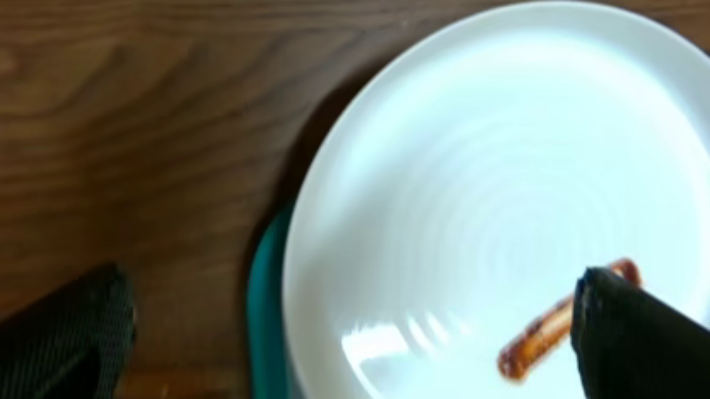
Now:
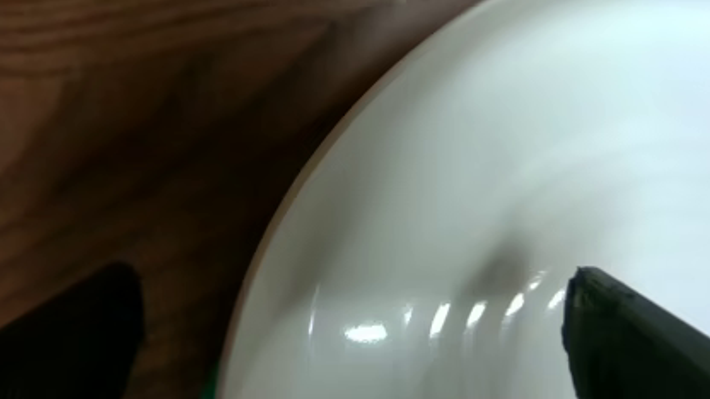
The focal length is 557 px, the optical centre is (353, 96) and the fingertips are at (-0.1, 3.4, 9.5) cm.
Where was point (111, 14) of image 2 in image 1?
[230, 5]
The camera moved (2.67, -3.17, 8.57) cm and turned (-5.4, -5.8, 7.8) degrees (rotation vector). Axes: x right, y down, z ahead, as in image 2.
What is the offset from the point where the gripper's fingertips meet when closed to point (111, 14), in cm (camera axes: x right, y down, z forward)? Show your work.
In image 1: (230, 5)
Lens distortion: small
With the camera's turn undone = (230, 5) rotated by (5.4, 5.8, -7.8) degrees = (271, -34)
Parallax in x = 271 - 111 = 160 px
Pixels from centre = 271 - 353 = -82 px
Depth = (focal length * move right - pixels from centre * move ahead) / parallax = (557 * 2.67 - (-82) * 8.57) / 160 = (1487.19 - (-702.74)) / 160 = 2189.93 / 160 = 13.7 cm
Right of the camera = (x - centre x) * depth / focal length = (111 - 353) * 13.7 / 557 = -6.0 cm
Down from the camera = (y - centre y) * depth / focal length = (14 - 96) * 13.7 / 557 = -2.0 cm
From the fingertips = (right, down, depth) - fingertips = (-6.0, -2.0, 13.7) - (-0.1, 3.4, 9.5) = (-5.9, -5.4, 4.2) cm
Between the fingers? no
